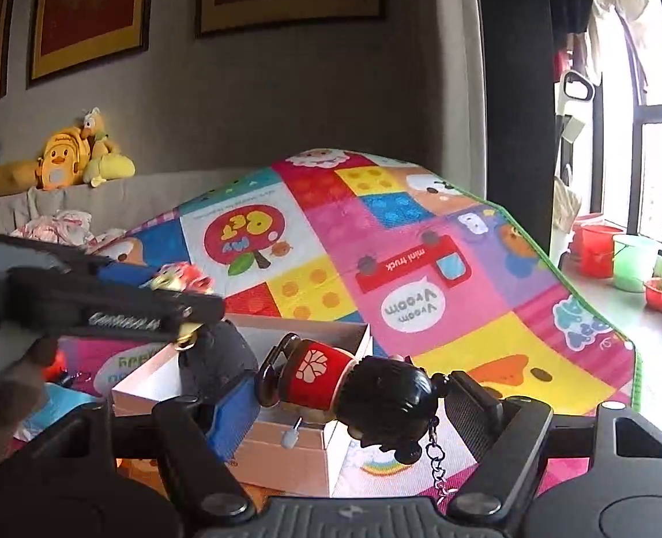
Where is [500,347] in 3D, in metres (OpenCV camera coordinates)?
(0.221, 0.102, 0.525)

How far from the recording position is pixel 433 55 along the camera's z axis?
0.817 m

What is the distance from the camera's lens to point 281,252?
0.642m

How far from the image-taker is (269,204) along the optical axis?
70.9cm

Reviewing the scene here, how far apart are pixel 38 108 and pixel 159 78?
2.244ft

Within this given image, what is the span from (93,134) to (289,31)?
2.892 ft

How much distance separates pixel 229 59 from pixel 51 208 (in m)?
0.882

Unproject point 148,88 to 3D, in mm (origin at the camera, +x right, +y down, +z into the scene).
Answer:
(-716, -701, 1467)

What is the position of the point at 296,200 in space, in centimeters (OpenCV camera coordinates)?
(-5.8, -11.3, 71.0)

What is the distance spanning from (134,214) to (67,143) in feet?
1.805

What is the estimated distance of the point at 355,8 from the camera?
4.281ft

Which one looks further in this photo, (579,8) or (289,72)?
(579,8)

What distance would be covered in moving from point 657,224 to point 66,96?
3.597 meters

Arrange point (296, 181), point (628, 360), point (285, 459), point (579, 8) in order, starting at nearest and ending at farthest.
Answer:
1. point (285, 459)
2. point (628, 360)
3. point (296, 181)
4. point (579, 8)

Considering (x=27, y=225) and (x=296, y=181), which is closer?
(x=296, y=181)

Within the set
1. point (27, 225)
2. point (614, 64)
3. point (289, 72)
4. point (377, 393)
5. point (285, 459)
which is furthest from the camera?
point (614, 64)

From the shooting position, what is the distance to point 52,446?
0.068m

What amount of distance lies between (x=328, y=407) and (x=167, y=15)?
1760 millimetres

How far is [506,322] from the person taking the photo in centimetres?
55.9

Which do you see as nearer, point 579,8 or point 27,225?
point 27,225

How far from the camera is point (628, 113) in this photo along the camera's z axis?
250.8 cm

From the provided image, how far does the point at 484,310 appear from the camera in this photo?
0.570 m

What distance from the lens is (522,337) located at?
21.05 inches
